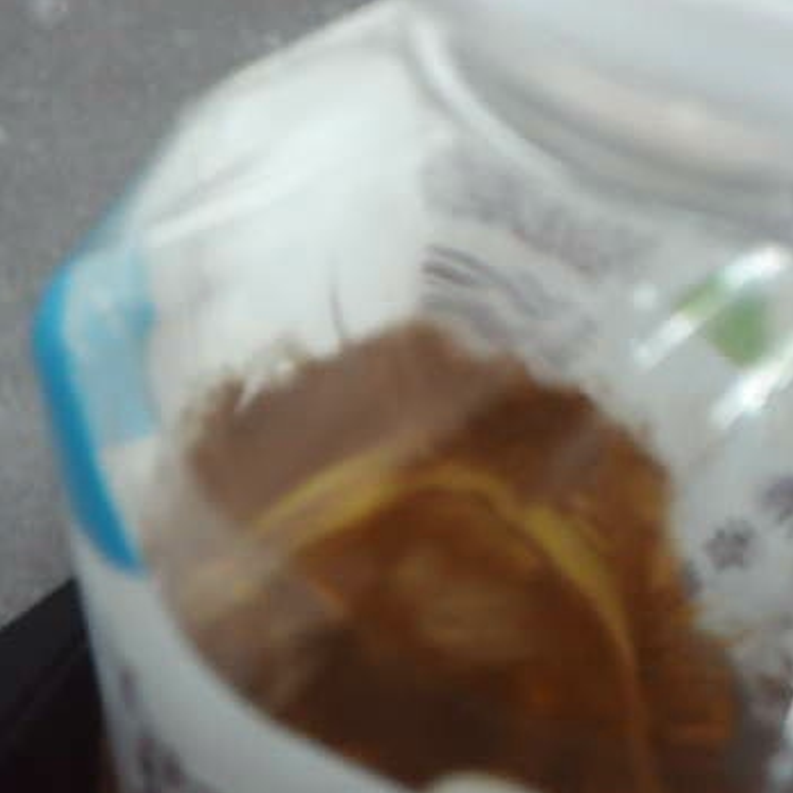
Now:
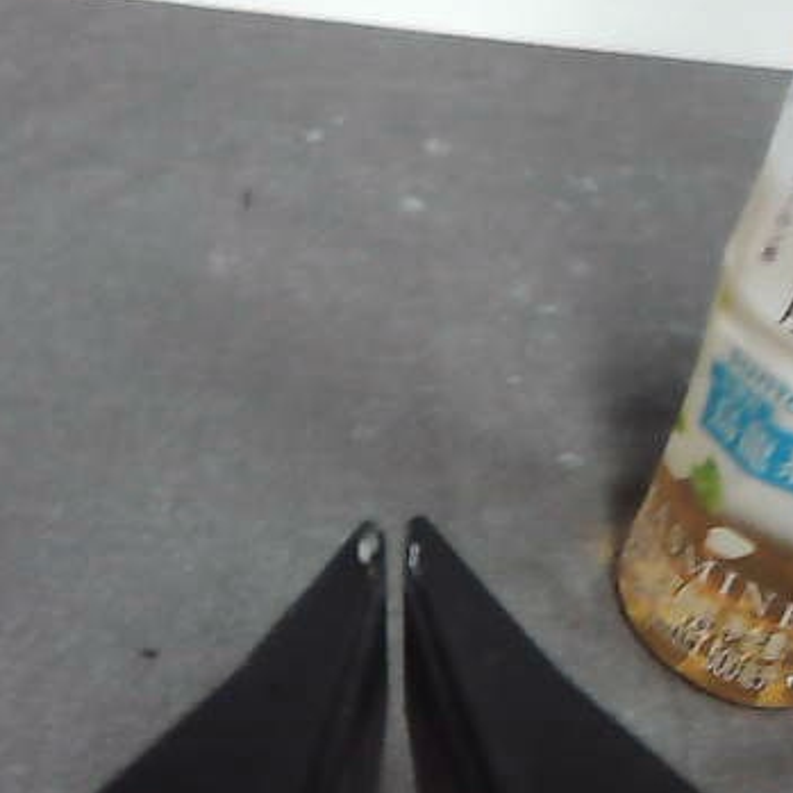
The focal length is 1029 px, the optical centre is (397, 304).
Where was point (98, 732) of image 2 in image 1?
out of view
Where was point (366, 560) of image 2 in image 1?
on the gripper
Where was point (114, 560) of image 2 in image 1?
out of view
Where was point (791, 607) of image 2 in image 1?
out of view
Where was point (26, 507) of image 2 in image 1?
out of view
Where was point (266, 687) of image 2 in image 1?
on the gripper
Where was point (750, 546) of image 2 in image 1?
out of view
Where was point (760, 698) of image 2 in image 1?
out of view
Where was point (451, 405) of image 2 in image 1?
out of view
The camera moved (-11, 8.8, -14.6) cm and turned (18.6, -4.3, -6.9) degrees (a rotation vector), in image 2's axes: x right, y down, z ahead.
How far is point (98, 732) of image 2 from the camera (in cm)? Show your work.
Match in image 1: out of view, so can't triangulate
Depth: about 23.6 cm
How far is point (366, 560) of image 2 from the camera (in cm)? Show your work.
Match in image 1: it moves with the camera, so can't triangulate
Depth: about 10.9 cm
